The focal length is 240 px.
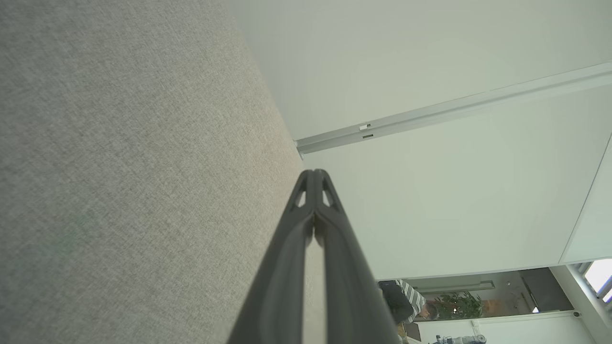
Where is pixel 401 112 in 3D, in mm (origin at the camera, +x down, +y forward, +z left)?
(-156, 692, -280)

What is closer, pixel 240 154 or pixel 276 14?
pixel 240 154

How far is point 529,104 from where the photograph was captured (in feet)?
1.976

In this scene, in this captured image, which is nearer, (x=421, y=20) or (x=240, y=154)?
(x=240, y=154)

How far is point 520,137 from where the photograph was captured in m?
0.665

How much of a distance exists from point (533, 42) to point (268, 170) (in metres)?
0.684

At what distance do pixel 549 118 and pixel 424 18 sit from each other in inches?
17.93

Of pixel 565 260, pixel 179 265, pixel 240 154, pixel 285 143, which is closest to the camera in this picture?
pixel 179 265

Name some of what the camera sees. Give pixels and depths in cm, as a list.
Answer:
- person [406,303]: 284.3 cm

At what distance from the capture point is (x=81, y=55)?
124 millimetres

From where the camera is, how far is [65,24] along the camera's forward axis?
0.387 feet

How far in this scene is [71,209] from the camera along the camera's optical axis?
0.354 feet

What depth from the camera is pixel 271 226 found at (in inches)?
10.79

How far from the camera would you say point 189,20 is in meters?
0.219

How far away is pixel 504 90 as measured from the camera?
589mm

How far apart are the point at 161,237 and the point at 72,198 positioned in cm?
5.4

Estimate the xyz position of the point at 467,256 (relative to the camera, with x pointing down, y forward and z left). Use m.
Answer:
(0.422, 1.051, -0.736)

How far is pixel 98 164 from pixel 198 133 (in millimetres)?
83
